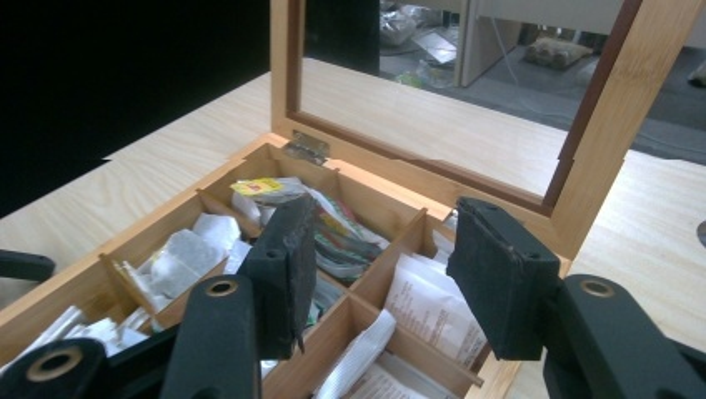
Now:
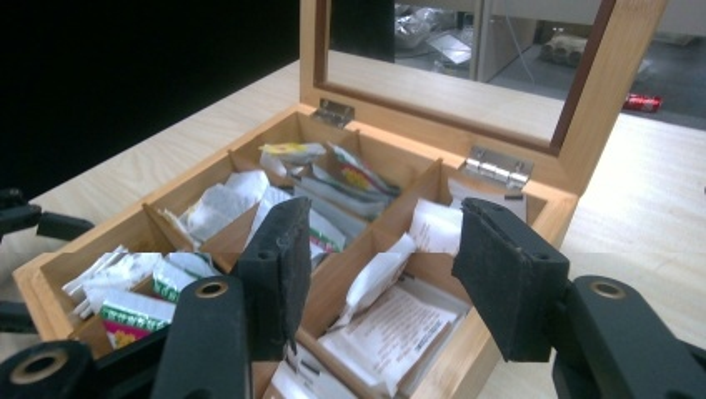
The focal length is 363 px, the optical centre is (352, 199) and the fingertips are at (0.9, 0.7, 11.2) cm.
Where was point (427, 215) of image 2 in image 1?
[409, 272]
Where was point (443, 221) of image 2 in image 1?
[426, 282]
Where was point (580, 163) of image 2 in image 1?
[574, 226]
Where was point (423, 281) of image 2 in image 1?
[402, 359]
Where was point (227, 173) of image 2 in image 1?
[196, 214]
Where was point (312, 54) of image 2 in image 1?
[284, 71]
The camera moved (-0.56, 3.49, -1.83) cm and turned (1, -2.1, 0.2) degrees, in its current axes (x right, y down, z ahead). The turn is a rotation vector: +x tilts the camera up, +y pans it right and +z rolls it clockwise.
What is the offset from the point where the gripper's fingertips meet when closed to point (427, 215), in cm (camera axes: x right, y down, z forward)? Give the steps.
Same point in image 1: (409, 272)
Lens distortion: small
Corrected for the turn = (409, 272) rotated by (-1, 2.1, -0.2) degrees = (423, 279)
Shift in y = 279 - 215 = 64 px
Pixels from centre = 279 - 199 = 80 px
Depth = (focal length × move down - pixels from centre × move ahead) / shift = (363 × 3.49 - 80 × (-1.83)) / 64 = (1266.87 - (-146.4)) / 64 = 1413.27 / 64 = 22.1 cm
Right of the camera = (x - centre x) × depth / focal length = (427 - 352) × 22.1 / 363 = 4.6 cm
Down from the camera = (y - centre y) × depth / focal length = (215 - 199) × 22.1 / 363 = 1.0 cm
From the fingertips = (right, down, depth) - fingertips = (4.6, 1.0, 22.1) - (0.9, 0.7, 11.2) = (3.7, 0.3, 10.9) cm
Between the fingers? no
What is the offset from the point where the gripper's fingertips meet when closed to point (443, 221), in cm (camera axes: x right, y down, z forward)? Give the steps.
Same point in image 1: (426, 282)
Lens distortion: small
Corrected for the turn = (426, 282) rotated by (-1, 2.1, -0.2) degrees = (441, 289)
Shift in y = 289 - 221 = 68 px
Pixels from centre = 289 - 199 = 90 px
Depth = (focal length × move down - pixels from centre × move ahead) / shift = (363 × 3.49 - 90 × (-1.83)) / 68 = (1266.87 - (-164.7)) / 68 = 1431.57 / 68 = 21.1 cm
Right of the camera = (x - centre x) × depth / focal length = (443 - 352) × 21.1 / 363 = 5.3 cm
Down from the camera = (y - centre y) × depth / focal length = (221 - 199) × 21.1 / 363 = 1.3 cm
From the fingertips = (right, down, depth) - fingertips = (5.3, 1.3, 21.1) - (0.9, 0.7, 11.2) = (4.4, 0.6, 9.9) cm
Between the fingers? no
